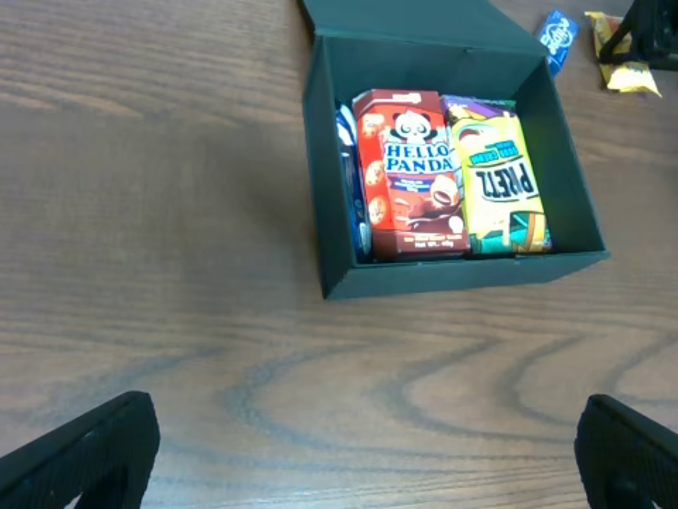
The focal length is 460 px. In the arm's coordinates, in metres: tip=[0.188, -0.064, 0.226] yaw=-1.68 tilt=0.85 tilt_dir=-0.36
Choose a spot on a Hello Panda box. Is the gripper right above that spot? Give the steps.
Hello Panda box: pixel (408, 163)
Where the gripper would land: (267, 423)
Offset right in the image ~ 0.088 m
Offset up in the image ~ 0.190 m
Image right, in the arm's axes = (cos(yaw), sin(yaw)) = (cos(-1.68), sin(-1.68)) = (-0.109, -0.994)
Image up, in the arm's axes = (-sin(yaw), cos(yaw)) = (0.994, -0.109)
Move = offset right * image right + offset up * image up = 0.088 * (-0.109, -0.994) + 0.190 * (0.994, -0.109) = (0.179, -0.108) m
Goal = tip + move = (0.188, -0.064) + (0.179, -0.108) = (0.367, -0.172) m
Length of the move = sqrt(0.179**2 + (-0.108)**2) = 0.209 m
Lined up (within 0.02 m)? 0.209 >= 0.02, so no
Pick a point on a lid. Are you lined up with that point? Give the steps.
Lid: pixel (437, 21)
Where the gripper would land: (267, 423)
Offset right in the image ~ 0.110 m
Offset up in the image ~ 0.320 m
Image right, in the arm's axes = (cos(yaw), sin(yaw)) = (cos(-1.68), sin(-1.68)) = (-0.109, -0.994)
Image up, in the arm's axes = (-sin(yaw), cos(yaw)) = (0.994, -0.109)
Move = offset right * image right + offset up * image up = 0.110 * (-0.109, -0.994) + 0.320 * (0.994, -0.109) = (0.306, -0.144) m
Goal = tip + move = (0.188, -0.064) + (0.306, -0.144) = (0.494, -0.208) m
Length of the move = sqrt(0.306**2 + (-0.144)**2) = 0.338 m
Lined up (within 0.02 m)? 0.338 >= 0.02, so no
